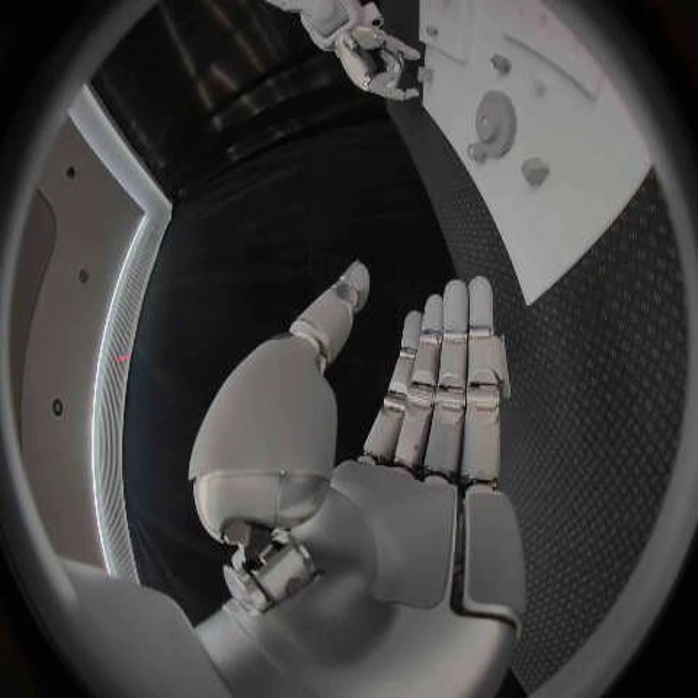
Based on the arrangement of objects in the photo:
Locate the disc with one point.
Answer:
(493, 118)

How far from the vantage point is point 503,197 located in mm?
147

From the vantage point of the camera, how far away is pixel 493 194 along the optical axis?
161mm

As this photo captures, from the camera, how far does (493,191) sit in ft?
0.526
